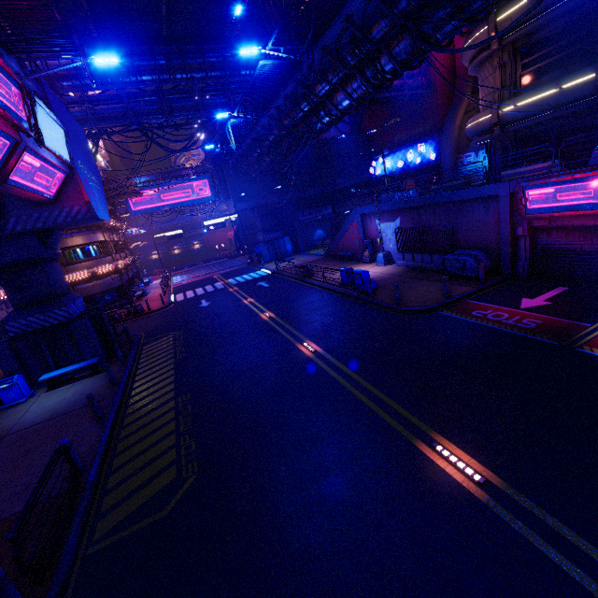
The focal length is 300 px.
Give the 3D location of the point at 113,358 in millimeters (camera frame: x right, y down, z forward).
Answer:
(-10487, 3355, 16906)

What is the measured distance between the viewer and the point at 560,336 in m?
9.80

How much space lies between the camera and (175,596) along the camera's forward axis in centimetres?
512

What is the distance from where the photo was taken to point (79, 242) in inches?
1094

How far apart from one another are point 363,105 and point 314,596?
34628 millimetres

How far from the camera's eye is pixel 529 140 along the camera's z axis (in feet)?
60.5

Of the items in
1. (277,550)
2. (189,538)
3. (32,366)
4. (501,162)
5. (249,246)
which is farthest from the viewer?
(249,246)

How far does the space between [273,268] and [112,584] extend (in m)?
29.8

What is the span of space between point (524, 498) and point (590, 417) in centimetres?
293

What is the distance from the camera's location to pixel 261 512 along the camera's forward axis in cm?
625

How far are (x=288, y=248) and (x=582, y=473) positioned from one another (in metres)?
36.2

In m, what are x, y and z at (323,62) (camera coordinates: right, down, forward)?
(1.23, -11.77, 14.86)

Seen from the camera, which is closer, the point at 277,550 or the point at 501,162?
the point at 277,550

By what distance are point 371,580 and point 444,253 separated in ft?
57.5

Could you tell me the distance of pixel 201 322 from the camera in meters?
20.5

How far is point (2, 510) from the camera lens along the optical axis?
765 cm

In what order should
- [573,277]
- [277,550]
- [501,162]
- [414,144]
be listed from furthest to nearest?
[414,144] > [501,162] > [573,277] > [277,550]

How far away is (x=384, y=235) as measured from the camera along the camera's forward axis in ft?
78.7

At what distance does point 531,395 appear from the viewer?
766 centimetres

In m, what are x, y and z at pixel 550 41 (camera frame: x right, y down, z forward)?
(13.61, -13.91, 16.16)

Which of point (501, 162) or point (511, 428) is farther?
point (501, 162)

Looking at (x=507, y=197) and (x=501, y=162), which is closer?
(x=507, y=197)

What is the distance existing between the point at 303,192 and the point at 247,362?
3258 centimetres
